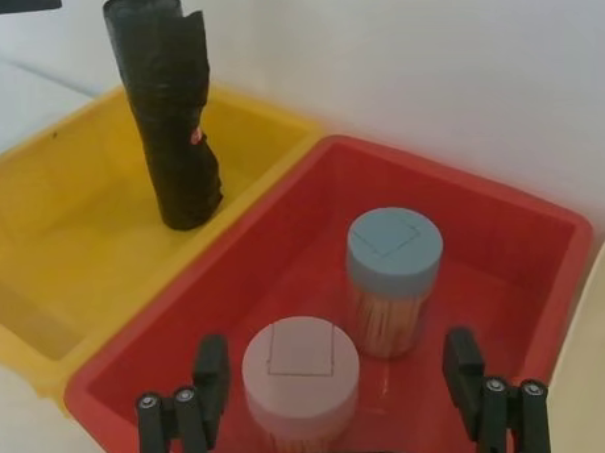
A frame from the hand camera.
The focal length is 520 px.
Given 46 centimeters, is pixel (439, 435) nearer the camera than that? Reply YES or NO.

YES

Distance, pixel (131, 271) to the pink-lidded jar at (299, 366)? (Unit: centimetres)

~20.9 centimeters

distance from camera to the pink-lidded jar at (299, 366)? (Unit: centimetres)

~23.1 centimeters

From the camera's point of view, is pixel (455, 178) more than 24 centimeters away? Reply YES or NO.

YES

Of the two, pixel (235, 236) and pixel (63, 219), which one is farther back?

pixel (63, 219)

